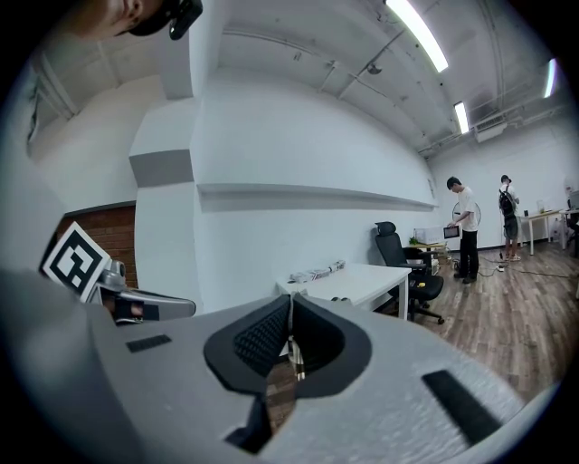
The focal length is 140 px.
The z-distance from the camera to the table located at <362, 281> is 77 cm.
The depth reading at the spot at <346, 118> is 154 cm.
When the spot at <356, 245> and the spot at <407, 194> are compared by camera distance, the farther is the spot at <407, 194>.
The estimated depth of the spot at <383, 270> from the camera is 88 cm.
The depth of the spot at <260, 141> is 98 cm.
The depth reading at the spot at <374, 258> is 152 cm.
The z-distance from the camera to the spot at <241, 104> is 96 cm.
